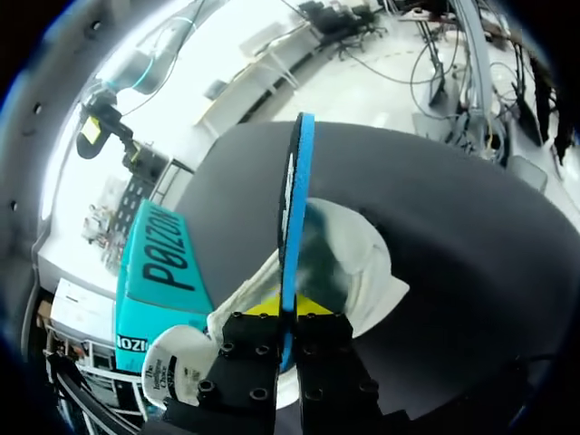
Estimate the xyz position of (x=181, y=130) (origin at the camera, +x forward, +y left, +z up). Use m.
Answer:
(2.221, 1.557, 1.332)

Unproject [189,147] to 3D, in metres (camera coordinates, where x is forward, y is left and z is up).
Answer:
(2.422, 1.481, 1.115)

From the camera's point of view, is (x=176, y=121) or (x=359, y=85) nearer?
(x=359, y=85)

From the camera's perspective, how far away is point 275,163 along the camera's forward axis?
0.357 m

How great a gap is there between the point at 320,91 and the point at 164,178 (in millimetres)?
2478

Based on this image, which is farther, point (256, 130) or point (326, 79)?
point (326, 79)

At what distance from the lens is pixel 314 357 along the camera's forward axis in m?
0.060

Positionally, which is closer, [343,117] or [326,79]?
[343,117]

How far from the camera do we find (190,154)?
248.2cm

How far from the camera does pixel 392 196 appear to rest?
0.190m

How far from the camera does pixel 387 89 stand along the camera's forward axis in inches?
50.65

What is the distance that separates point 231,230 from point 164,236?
187 mm

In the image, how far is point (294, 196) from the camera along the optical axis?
82mm

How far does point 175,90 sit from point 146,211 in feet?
8.646

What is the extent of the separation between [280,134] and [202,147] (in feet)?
8.824

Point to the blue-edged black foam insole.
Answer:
(292, 199)

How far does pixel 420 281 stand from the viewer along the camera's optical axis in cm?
13.8

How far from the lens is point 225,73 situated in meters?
2.155
